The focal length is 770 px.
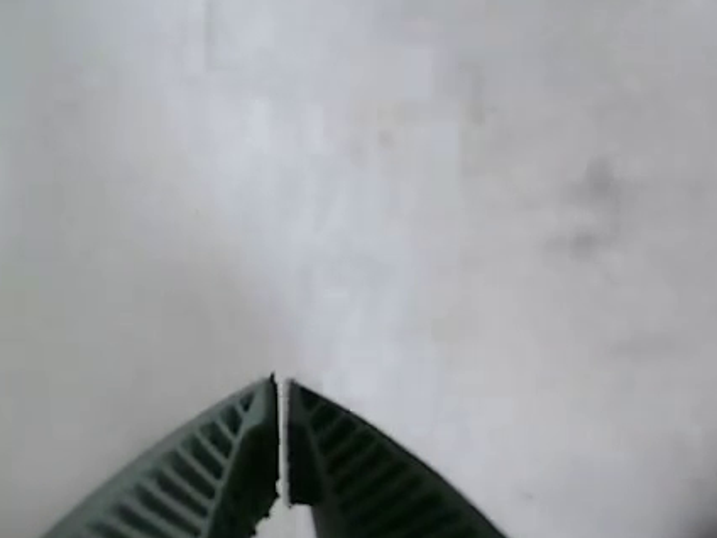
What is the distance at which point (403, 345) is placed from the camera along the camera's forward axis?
0.141 m

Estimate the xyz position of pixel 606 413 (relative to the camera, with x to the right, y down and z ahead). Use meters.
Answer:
(0.043, 0.025, 0.138)

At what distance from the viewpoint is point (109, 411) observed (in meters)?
0.146

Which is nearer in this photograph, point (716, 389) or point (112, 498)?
point (112, 498)

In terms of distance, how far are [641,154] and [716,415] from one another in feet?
0.151

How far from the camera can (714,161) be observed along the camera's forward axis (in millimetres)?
135

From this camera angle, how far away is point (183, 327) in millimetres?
145

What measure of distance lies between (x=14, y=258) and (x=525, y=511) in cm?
10.7

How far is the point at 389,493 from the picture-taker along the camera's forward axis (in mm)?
103

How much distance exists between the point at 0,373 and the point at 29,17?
70 mm

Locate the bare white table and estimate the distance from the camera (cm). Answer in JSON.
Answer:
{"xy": [459, 110], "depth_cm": 13.9}

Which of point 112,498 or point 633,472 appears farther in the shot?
point 633,472

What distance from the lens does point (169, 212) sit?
5.69 inches

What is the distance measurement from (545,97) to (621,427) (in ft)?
0.193

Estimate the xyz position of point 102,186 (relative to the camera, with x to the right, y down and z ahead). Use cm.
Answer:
(-5.0, -1.6, 14.6)

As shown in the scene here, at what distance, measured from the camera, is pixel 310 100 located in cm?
14.2

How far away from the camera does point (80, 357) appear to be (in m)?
0.147
